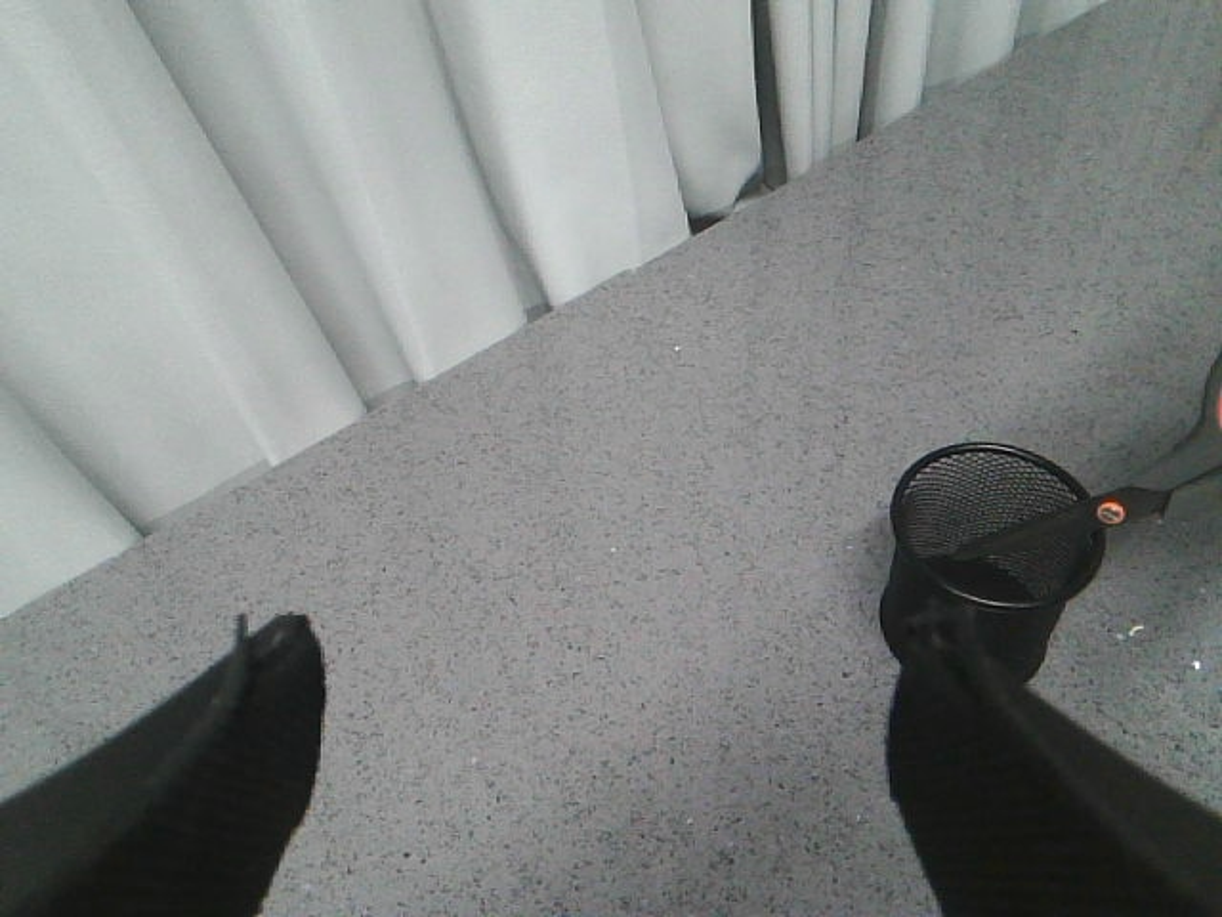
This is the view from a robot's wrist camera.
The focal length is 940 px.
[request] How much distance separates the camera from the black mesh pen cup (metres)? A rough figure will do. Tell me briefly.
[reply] The estimated depth of the black mesh pen cup from the camera is 0.47 m.
